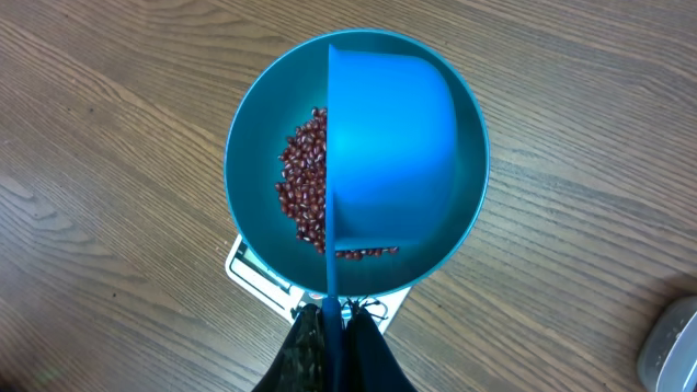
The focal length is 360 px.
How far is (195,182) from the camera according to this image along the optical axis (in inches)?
14.14

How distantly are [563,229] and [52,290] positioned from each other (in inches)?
20.47

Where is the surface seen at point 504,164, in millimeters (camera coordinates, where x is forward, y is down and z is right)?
(294, -26, 129)

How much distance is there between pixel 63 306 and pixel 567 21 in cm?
57.0

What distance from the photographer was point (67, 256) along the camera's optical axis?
38.9 centimetres

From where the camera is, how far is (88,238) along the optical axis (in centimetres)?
38.5

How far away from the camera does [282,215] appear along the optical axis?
277mm

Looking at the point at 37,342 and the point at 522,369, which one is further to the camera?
the point at 37,342

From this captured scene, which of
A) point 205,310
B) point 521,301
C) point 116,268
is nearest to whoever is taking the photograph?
point 521,301

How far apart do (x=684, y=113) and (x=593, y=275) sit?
140 millimetres

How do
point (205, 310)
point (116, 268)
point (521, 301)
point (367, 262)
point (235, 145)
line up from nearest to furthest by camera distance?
1. point (235, 145)
2. point (367, 262)
3. point (521, 301)
4. point (205, 310)
5. point (116, 268)

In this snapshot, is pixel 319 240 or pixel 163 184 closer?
pixel 319 240

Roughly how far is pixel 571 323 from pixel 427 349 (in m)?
0.113

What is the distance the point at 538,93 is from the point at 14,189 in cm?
57.1

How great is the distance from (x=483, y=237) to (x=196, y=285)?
0.898 ft

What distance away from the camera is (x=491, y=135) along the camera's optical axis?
0.978 ft

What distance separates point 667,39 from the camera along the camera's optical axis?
0.900 ft

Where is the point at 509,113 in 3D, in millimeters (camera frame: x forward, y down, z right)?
(296, -69, 134)

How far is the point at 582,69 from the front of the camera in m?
0.286

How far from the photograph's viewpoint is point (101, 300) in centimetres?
37.5

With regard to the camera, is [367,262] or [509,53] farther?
[509,53]

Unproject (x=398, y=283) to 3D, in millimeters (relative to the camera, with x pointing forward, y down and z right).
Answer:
(216, 53, 30)

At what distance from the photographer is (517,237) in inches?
11.33
